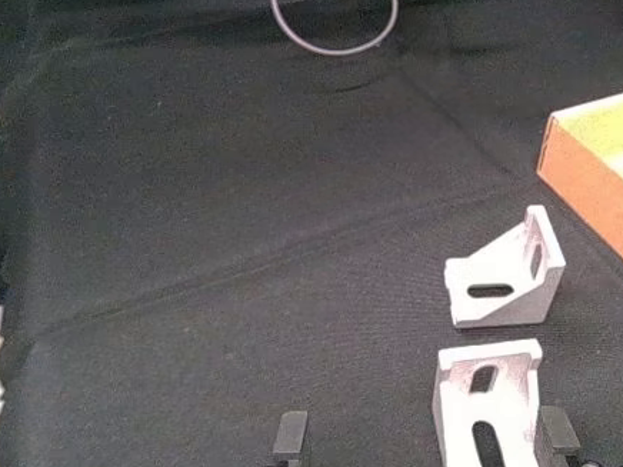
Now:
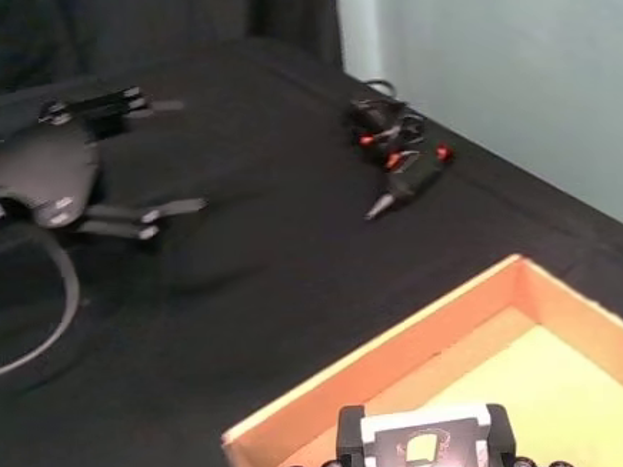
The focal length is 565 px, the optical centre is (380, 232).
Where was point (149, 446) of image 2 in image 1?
[451, 141]
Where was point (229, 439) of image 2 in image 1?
[554, 117]
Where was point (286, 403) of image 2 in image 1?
[598, 106]
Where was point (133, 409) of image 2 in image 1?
[433, 116]
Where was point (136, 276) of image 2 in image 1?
[414, 35]
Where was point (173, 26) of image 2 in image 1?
out of view
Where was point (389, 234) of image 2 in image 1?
out of view
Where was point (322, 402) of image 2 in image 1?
[618, 121]
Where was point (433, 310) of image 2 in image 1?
out of view
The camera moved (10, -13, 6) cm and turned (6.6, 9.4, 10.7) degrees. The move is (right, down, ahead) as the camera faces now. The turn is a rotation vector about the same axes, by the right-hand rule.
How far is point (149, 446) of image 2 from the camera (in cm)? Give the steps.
Match in image 1: (451, 141)
Lens distortion: small
With the camera's turn undone = (451, 141) rotated by (-6.6, -9.4, -10.7) degrees = (346, 204)
Parallax in y = 204 − 446 = -242 px
Pixels from centre = 204 − 232 = -28 px
Depth = (focal length × move down − pixels from centre × move ahead) / parallax = (565 × (-13) − (-28) × 6) / (-242) = (-7345 − (-168)) / (-242) = -7177 / (-242) = 29.7 cm
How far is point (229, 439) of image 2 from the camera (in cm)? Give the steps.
Match in image 1: (554, 117)
Lens distortion: small
With the camera's turn undone = (554, 117) rotated by (-6.6, -9.4, -10.7) degrees = (438, 166)
Parallax in y = 166 − 439 = -273 px
Pixels from centre = 166 − 232 = -66 px
Depth = (focal length × move down − pixels from centre × move ahead) / parallax = (565 × (-13) − (-66) × 6) / (-273) = (-7345 − (-396)) / (-273) = -6949 / (-273) = 25.5 cm
